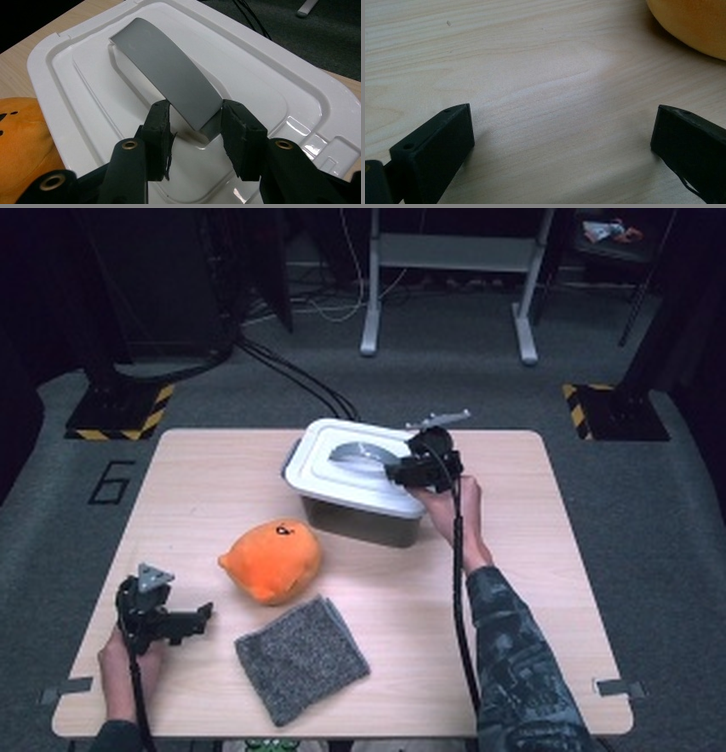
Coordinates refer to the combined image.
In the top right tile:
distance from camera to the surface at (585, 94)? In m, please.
Around 0.112 m
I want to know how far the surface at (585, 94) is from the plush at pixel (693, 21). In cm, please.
Around 7.2 cm
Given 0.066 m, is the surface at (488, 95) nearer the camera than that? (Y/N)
N
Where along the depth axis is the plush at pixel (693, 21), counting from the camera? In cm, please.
Around 10.2 cm
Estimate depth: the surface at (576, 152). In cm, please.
Around 9.8 cm
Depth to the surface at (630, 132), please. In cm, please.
Around 10.2 cm
